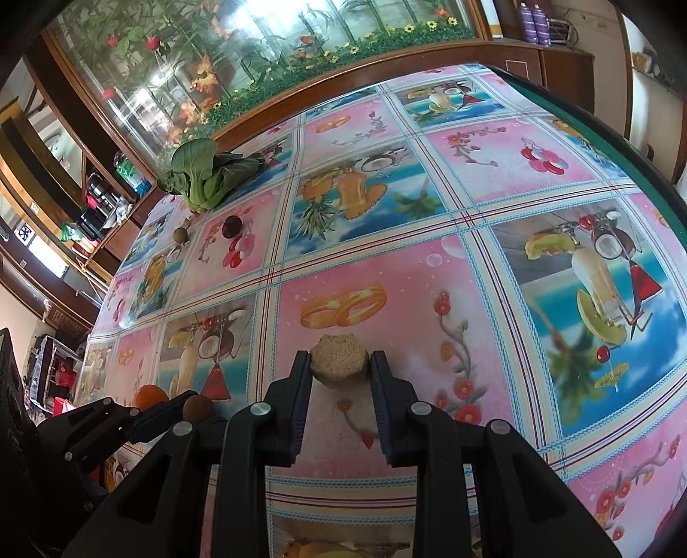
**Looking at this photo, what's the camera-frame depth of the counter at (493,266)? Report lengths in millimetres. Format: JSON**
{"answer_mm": 124}

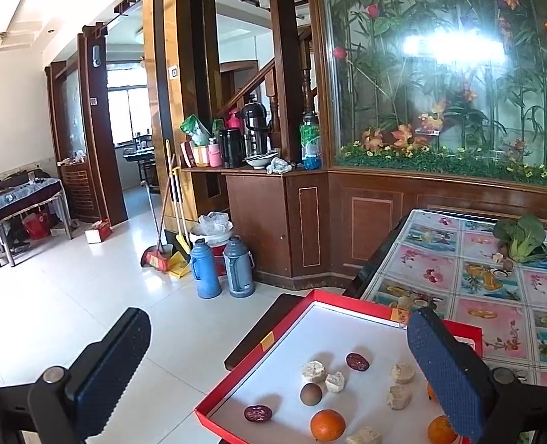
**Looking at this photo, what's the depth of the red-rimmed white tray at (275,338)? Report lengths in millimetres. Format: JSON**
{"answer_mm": 360}

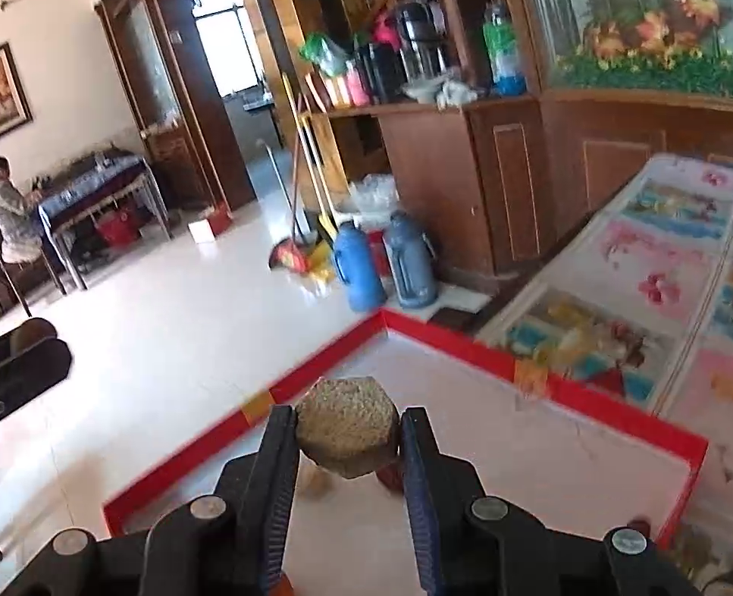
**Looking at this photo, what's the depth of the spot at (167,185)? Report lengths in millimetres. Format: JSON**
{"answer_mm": 3935}

